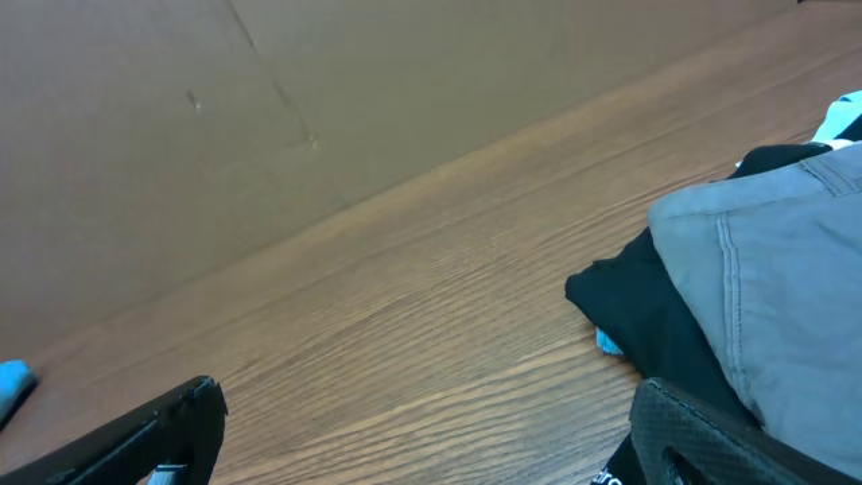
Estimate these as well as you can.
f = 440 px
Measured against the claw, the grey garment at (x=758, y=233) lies right.
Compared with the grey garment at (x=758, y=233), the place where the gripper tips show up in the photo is lower.
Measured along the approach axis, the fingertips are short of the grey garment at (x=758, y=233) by 17 cm.
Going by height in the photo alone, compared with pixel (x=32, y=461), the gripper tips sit higher.
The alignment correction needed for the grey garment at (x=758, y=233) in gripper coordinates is 20 cm right and 3 cm down.
